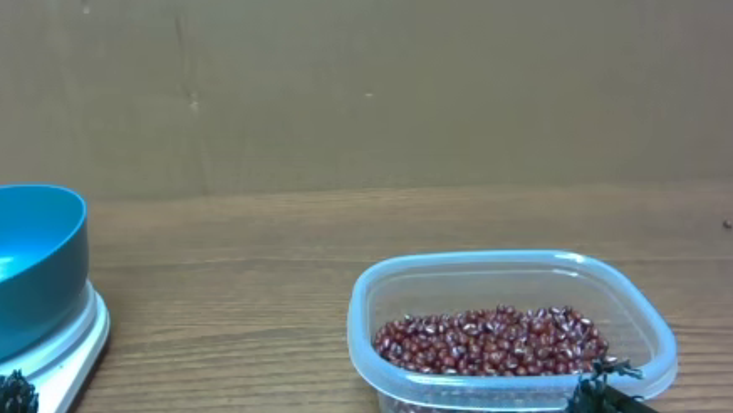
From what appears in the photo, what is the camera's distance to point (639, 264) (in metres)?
0.479

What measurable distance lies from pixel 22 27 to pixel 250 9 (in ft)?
0.818

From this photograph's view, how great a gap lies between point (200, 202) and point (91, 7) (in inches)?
9.31

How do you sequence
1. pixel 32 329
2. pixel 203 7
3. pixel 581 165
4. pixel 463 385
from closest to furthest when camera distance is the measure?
pixel 463 385 < pixel 32 329 < pixel 203 7 < pixel 581 165

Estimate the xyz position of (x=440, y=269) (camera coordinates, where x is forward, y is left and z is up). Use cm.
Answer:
(35.0, -4.5, -3.9)

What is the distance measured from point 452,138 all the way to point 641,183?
211 millimetres

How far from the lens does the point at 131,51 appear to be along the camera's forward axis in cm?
55.6

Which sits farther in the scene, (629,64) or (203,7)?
(629,64)

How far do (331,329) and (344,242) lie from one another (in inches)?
5.20

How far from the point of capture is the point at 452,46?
1.857ft

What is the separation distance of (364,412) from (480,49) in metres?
0.386

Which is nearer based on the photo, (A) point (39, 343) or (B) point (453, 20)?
(A) point (39, 343)

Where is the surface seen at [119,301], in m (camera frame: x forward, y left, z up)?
(0.439, 0.208, -0.080)

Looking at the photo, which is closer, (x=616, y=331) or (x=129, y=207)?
(x=616, y=331)

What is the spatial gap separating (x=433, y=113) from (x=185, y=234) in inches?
11.50

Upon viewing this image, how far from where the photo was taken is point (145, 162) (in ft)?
2.013

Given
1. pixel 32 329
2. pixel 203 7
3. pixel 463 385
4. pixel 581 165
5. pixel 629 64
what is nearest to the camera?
pixel 463 385

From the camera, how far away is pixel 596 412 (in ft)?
0.303

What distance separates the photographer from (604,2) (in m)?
0.552

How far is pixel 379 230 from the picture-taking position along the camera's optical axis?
0.544m

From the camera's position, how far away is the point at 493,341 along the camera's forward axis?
31.7 cm

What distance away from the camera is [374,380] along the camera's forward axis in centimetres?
26.6

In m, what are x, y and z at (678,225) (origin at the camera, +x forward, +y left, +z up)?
(0.538, -0.286, -0.018)
